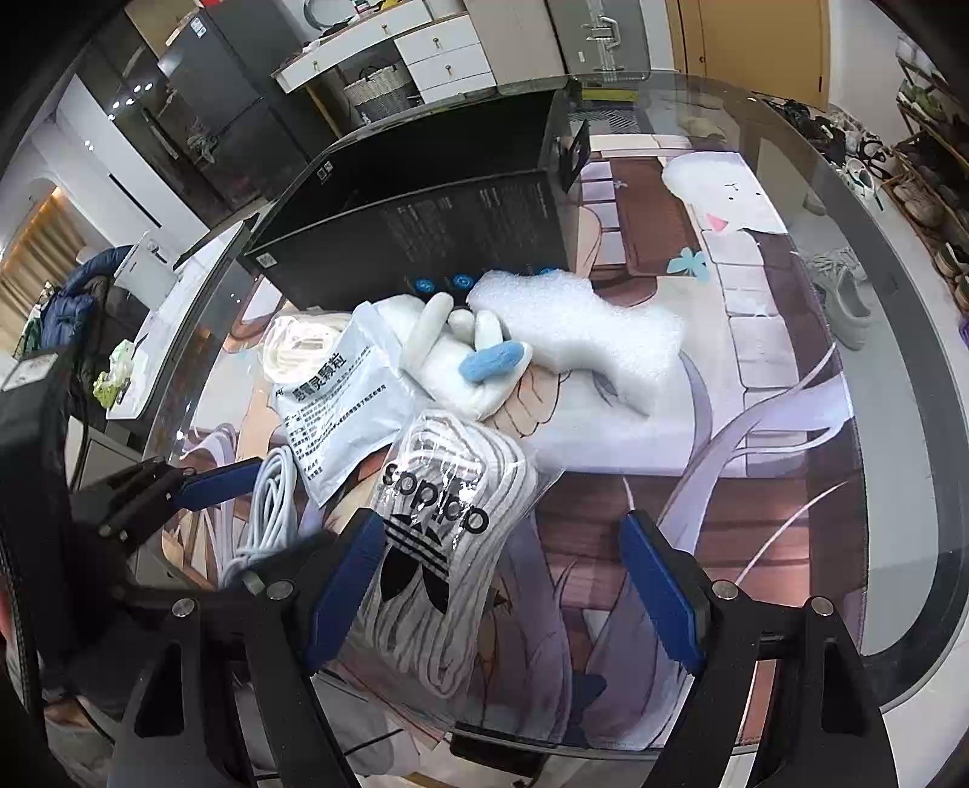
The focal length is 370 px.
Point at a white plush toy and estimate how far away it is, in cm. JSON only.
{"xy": [432, 357], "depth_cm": 15.0}
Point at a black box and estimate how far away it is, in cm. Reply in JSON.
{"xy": [439, 193], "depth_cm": 12.4}
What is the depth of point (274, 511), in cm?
15.3
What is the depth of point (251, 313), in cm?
26.8
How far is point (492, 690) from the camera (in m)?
0.11
